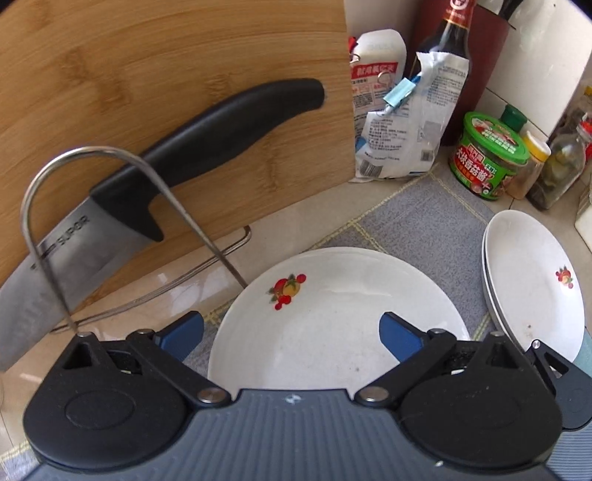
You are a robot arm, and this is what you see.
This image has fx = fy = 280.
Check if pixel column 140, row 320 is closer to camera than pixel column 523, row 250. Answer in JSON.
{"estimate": true}

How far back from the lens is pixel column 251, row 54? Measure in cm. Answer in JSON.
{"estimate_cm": 12}

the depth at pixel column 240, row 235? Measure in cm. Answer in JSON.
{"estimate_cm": 23}

